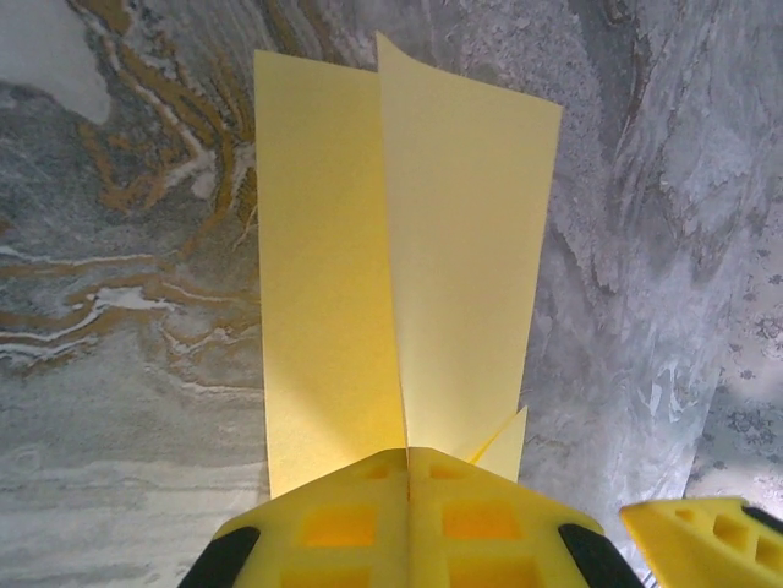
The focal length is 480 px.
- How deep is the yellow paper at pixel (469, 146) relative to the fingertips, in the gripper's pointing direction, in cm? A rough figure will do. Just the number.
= 6
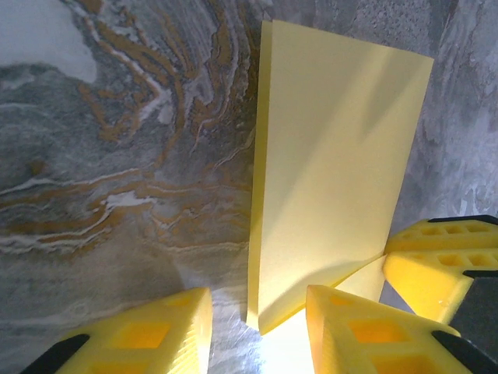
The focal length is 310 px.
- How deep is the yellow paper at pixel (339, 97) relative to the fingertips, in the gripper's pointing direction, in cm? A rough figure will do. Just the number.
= 4
